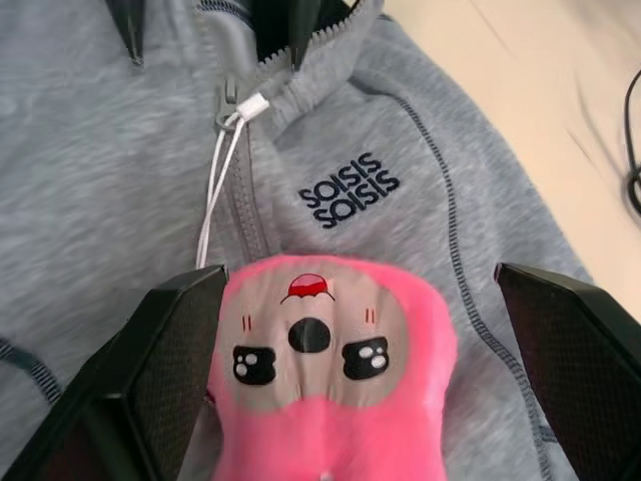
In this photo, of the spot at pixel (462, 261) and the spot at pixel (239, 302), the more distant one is the spot at pixel (462, 261).
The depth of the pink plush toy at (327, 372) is 10.5 cm.
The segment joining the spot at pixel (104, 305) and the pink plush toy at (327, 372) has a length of 7.2 cm.
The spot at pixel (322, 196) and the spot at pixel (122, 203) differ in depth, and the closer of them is the spot at pixel (122, 203).
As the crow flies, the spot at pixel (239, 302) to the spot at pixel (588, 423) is 8.5 cm.
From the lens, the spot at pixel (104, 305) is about 12.2 cm away.
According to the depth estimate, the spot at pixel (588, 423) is 6.7 cm from the camera.
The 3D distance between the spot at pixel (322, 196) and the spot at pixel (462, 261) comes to 6.0 cm.
